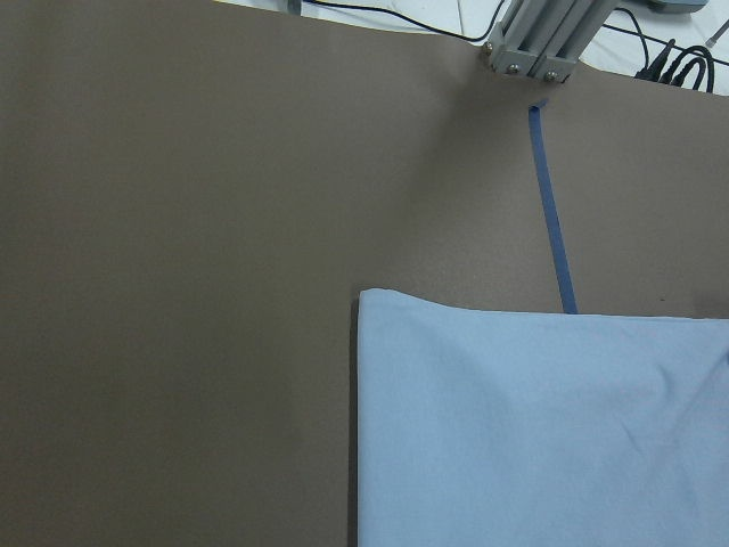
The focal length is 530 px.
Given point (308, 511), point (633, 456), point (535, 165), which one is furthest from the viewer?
point (535, 165)

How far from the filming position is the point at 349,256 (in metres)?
0.32

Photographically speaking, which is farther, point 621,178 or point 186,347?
point 621,178

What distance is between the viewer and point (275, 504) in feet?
0.83

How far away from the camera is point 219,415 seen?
26.6 centimetres

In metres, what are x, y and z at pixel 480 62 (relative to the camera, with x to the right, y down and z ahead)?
(0.092, -0.172, 0.424)

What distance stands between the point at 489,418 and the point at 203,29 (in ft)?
1.07

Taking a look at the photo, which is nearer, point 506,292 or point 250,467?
point 250,467

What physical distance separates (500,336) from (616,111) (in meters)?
0.24

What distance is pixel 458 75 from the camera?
413mm

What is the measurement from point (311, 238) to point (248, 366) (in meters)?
0.09

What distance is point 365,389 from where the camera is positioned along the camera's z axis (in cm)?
28.7

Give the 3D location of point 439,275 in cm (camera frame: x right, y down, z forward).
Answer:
(4.6, -0.1, 33.1)

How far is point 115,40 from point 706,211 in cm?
44.9

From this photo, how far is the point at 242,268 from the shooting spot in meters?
0.30

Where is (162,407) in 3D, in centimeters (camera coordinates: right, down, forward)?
(-10.0, 6.4, 26.1)

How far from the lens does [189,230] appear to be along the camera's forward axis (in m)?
0.31

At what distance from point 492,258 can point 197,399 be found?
0.653ft

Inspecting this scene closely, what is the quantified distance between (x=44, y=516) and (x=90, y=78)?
25.8 cm

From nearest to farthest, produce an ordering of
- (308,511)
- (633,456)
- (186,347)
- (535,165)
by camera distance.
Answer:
(308,511) < (186,347) < (633,456) < (535,165)

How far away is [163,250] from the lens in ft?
0.98

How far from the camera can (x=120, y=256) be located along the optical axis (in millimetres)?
291

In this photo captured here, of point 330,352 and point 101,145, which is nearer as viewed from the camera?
point 330,352
